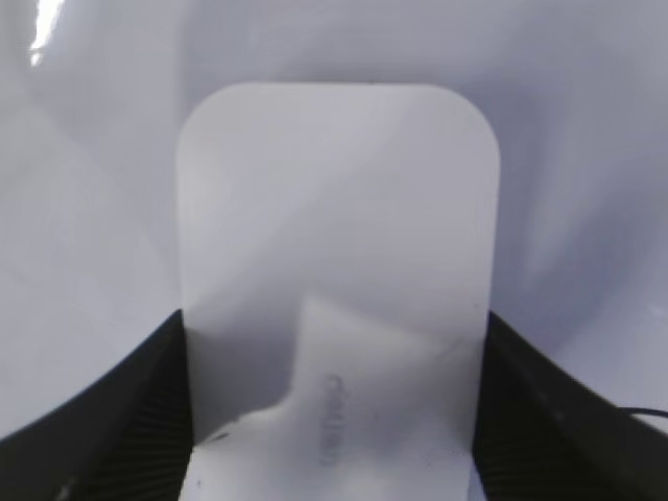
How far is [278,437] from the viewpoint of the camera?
4.29 inches

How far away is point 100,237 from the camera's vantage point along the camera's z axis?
0.454ft

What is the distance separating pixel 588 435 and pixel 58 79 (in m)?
0.133

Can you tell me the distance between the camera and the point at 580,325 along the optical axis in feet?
0.440

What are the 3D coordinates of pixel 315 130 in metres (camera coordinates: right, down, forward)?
(-0.004, -0.019, 0.096)

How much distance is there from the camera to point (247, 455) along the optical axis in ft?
0.362

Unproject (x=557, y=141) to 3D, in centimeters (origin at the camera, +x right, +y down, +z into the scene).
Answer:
(5.1, -2.1, 11.9)

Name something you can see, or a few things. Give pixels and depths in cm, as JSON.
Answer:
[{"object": "eraser", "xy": [334, 240], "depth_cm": 10.0}]

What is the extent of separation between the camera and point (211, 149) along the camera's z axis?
3.84 inches

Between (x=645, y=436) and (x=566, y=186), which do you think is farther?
(x=566, y=186)

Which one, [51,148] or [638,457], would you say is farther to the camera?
[51,148]

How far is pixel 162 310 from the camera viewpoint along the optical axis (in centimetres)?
14.4

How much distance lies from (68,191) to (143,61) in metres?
0.040

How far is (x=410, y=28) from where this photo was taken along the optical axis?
116 mm

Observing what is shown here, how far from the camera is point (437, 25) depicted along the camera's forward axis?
11.5cm

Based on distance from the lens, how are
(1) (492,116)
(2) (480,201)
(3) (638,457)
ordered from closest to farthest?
1. (3) (638,457)
2. (2) (480,201)
3. (1) (492,116)

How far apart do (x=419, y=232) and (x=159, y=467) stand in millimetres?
63

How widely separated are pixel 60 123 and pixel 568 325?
0.139 metres
